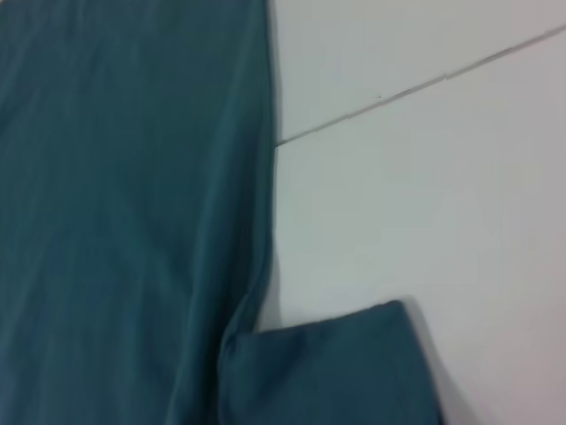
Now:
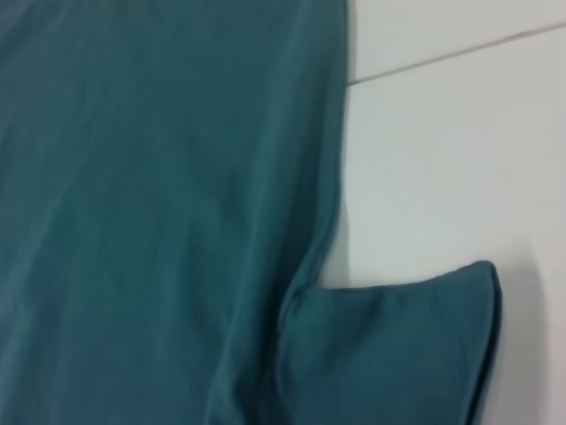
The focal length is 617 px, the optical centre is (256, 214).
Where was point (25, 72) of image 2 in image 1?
[5, 155]
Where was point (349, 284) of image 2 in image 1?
[279, 327]
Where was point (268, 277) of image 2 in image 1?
[208, 327]
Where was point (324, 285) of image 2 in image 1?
[258, 329]
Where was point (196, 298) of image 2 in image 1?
[151, 351]
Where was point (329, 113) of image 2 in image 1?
[261, 172]
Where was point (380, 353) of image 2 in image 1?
[302, 388]
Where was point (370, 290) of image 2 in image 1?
[293, 331]
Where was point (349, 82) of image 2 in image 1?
[277, 143]
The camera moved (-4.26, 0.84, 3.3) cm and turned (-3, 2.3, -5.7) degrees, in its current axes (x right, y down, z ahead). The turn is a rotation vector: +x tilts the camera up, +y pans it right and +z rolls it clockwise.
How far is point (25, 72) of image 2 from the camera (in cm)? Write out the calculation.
Match in image 1: (5, 155)
Lens distortion: small
Without the rotation = (5, 155) rotated by (3, -2.3, 5.7) degrees = (-17, 94)
Shift in x = -17 - 25 = -42 px
Pixels from centre = -17 - 256 = -273 px
Depth = (focal length * move right - pixels from centre * move ahead) / shift = (617 * (-4.26) - (-273) * 3.3) / (-42) = (-2628.42 - (-900.9)) / (-42) = -1727.52 / (-42) = 41.1 cm
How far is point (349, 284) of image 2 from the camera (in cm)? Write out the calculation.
Match in image 1: (279, 327)
Lens distortion: small
Without the rotation = (279, 327) rotated by (3, -2.3, 5.7) degrees = (245, 294)
Shift in x = 245 - 349 = -104 px
Pixels from centre = 245 - 256 = -11 px
Depth = (focal length * move right - pixels from centre * move ahead) / shift = (617 * (-4.26) - (-11) * 3.3) / (-104) = (-2628.42 - (-36.3)) / (-104) = -2592.12 / (-104) = 24.9 cm
